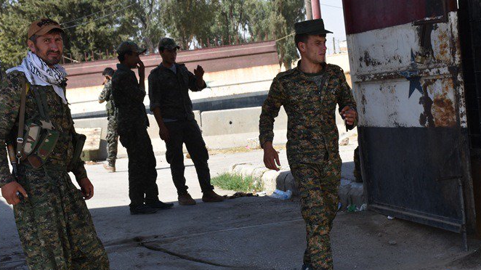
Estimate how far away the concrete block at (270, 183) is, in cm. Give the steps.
Edge pixels: (268, 169), (268, 195)
Real span: about 36.0 cm
Span in pixels = 195 - 169 = 26 px
Focal length: about 730 px
Depth = focal length * real span / span in pixels = 730 * 36.0 / 26 = 1010.8 cm
